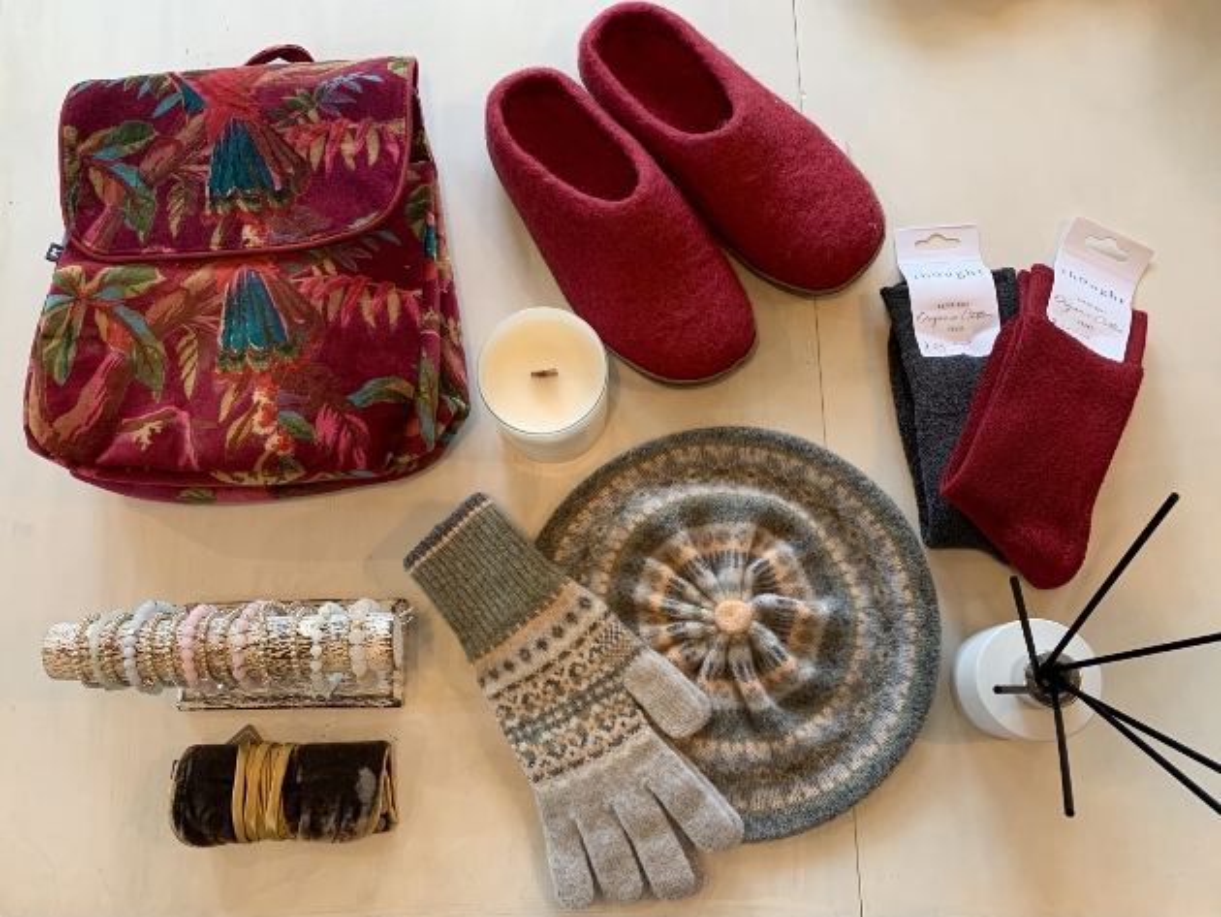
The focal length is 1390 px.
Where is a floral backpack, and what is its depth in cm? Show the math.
Position in the image: (247, 284)
Endpoints: (181, 497), (320, 63)
Span in the image = √((320 − 181)² + (497 − 63)²) = 456 px
Real span ≈ 29.2 cm
Depth = focal length × real span ÷ span in the image = 1390 × 29.2 ÷ 456 = 89.0 cm
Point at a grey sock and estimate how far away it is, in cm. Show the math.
Position in the image: (937, 411)
Endpoints: (906, 284), (940, 543)
Span in the image = √((940 − 906)² + (543 − 284)²) = 261 px
Real span ≈ 17.7 cm
Depth = focal length × real span ÷ span in the image = 1390 × 17.7 ÷ 261 = 94.3 cm
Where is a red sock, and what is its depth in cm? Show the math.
Position in the image: (1043, 435)
Endpoints: (1020, 570), (1051, 272)
Span in the image = √((1051 − 1020)² + (570 − 272)²) = 300 px
Real span ≈ 19.6 cm
Depth = focal length × real span ÷ span in the image = 1390 × 19.6 ÷ 300 = 90.8 cm
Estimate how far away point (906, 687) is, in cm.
90.6
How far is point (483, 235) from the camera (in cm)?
100.1
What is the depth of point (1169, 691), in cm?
92.3
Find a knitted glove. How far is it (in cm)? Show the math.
Position in the image: (578, 712)
Endpoints: (458, 510), (687, 894)
Span in the image = √((687 − 458)² + (894 − 510)²) = 447 px
Real span ≈ 28.7 cm
Depth = focal length × real span ÷ span in the image = 1390 × 28.7 ÷ 447 = 89.2 cm
